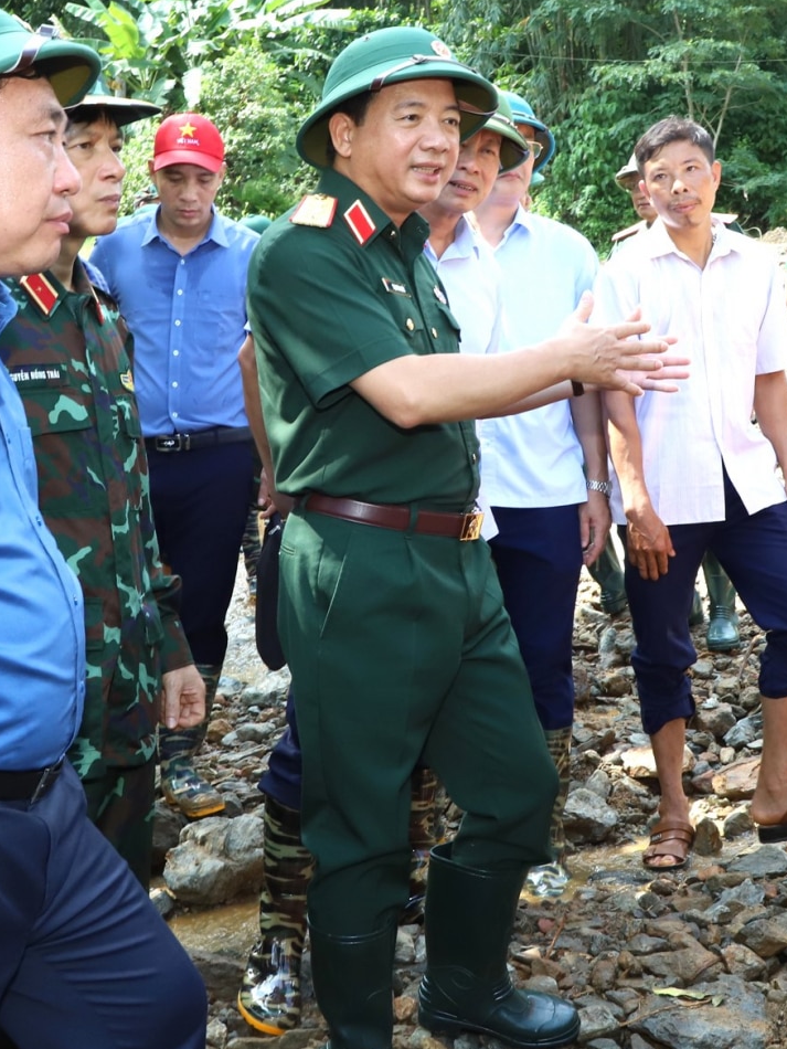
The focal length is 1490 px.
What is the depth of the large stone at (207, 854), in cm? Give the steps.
Edge pixels: (165, 860), (263, 860)
Physical span: about 30.0 cm
Span in pixels = 263 - 165 = 98 px
Distance from the camera = focal length * physical span / span in pixels = 1490 * 30.0 / 98 = 456.1 cm
